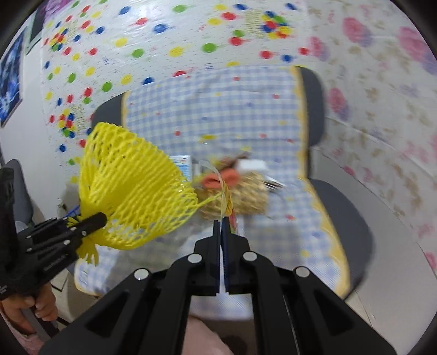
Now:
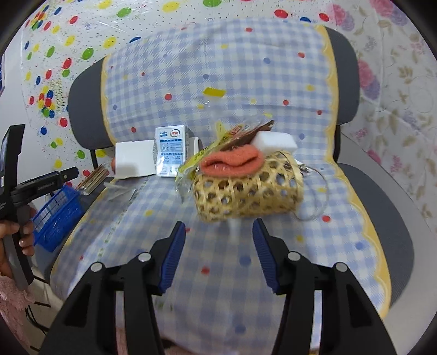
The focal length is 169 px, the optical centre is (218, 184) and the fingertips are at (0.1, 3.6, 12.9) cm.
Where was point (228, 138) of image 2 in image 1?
[220, 165]
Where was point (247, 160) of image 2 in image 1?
[229, 178]
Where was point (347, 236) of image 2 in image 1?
[306, 229]
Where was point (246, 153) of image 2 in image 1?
[228, 174]
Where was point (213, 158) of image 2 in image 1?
[209, 177]
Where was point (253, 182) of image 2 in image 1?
[233, 192]
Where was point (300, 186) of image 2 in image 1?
[266, 194]
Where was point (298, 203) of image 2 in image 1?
[267, 207]
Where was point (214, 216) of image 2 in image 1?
[211, 215]
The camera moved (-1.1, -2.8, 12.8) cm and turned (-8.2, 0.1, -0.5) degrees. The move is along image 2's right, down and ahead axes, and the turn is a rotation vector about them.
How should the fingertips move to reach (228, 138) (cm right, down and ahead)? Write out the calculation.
Same point in image 1: (220, 165)
Lens distortion: small
Corrected for the turn = (220, 165) rotated by (8.2, -0.1, 0.5) degrees = (220, 140)
Shift in x = 220 - 228 = -8 px, too small to triangulate
Estimated depth ≈ 21.9 cm
Right of the camera ≈ 1.4 cm
Down from the camera ≈ -6.1 cm
From the fingertips = (right, down, depth) - fingertips = (1.4, -6.1, 21.9) - (0.1, 3.6, 12.9) = (1.3, -9.7, 9.0) cm
Would closing now pinch that exact spot? no
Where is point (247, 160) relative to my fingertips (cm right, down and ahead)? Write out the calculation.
Same point in image 1: (229, 178)
Lens distortion: small
Corrected for the turn = (229, 178) rotated by (8.2, -0.1, 0.5) degrees = (229, 154)
Shift in x = 229 - 247 = -18 px
Pixels from centre = 229 - 218 = 11 px
Depth = (focal length * move right - pixels from centre * move ahead) / shift = (169 * (-1.1) - 11 * 12.8) / (-18) = (-185.9 - 140.8) / (-18) = -326.7 / (-18) = 18.1 cm
Right of the camera ≈ 3.3 cm
Down from the camera ≈ -2.7 cm
From the fingertips = (right, down, depth) - fingertips = (3.3, -2.7, 18.1) - (0.1, 3.6, 12.9) = (3.2, -6.3, 5.2) cm
Would closing now pinch that exact spot? no
